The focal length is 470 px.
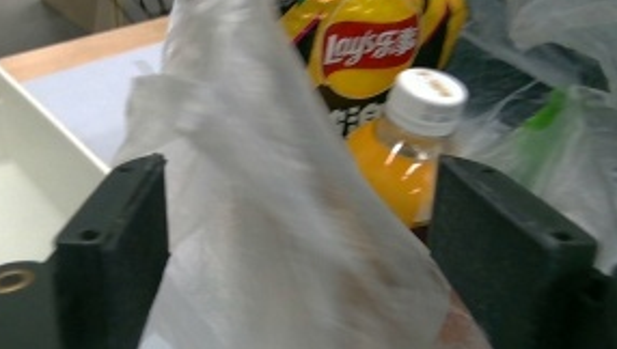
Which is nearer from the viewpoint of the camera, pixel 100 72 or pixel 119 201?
pixel 119 201

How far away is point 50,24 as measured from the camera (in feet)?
5.62

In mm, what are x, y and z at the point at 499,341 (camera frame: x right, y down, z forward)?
(31, 28, 83)

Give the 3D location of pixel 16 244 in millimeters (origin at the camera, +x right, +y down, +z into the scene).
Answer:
(-191, 46, 285)

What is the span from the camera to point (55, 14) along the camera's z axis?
1785mm

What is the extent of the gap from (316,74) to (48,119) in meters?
0.17

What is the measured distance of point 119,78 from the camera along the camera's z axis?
1.497 feet

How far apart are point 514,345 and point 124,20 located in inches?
70.86

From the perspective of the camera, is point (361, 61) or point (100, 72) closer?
point (361, 61)

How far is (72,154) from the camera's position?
0.859 ft

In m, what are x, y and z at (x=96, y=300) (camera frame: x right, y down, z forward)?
(-0.031, 0.018, 0.065)

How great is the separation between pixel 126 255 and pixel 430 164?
167 mm

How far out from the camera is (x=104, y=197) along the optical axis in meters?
0.08

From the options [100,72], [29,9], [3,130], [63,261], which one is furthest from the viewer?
[29,9]

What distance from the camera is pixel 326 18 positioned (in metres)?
0.21

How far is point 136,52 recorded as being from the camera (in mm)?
503

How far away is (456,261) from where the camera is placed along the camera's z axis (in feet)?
0.32

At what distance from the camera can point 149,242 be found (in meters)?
0.09

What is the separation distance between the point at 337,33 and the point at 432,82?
0.160 ft

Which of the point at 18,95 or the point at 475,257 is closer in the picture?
the point at 475,257

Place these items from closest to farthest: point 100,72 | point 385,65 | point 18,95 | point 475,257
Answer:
point 475,257, point 385,65, point 18,95, point 100,72

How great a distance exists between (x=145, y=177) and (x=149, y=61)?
17.74 inches
